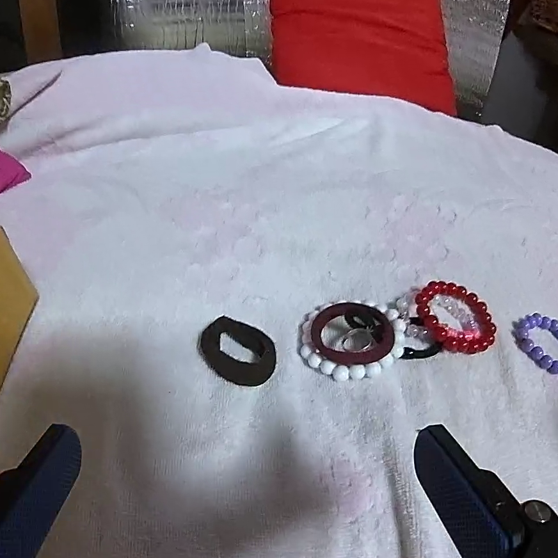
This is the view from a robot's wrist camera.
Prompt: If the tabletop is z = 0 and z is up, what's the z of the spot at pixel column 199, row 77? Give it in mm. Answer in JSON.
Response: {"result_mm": 45}

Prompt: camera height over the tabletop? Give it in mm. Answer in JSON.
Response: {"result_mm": 183}

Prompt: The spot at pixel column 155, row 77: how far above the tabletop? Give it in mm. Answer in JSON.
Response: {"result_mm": 51}

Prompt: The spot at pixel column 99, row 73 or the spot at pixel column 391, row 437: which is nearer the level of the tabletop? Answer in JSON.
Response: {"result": "spot at pixel column 391, row 437"}

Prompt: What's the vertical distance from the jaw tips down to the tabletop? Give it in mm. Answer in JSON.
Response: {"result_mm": 63}

